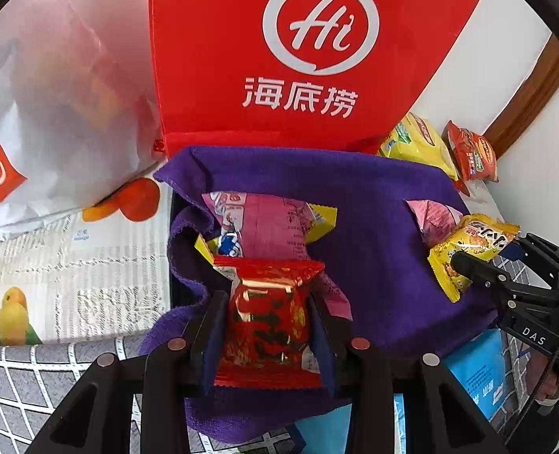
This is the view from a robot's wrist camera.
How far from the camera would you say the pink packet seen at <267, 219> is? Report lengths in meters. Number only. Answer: 0.137
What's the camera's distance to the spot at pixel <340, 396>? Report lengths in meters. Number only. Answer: 0.061
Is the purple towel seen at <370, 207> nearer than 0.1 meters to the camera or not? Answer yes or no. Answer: no
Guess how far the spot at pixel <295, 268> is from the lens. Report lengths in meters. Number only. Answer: 0.111
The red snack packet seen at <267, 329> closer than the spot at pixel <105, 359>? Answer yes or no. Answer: no
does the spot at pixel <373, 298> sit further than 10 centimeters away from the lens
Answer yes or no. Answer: yes
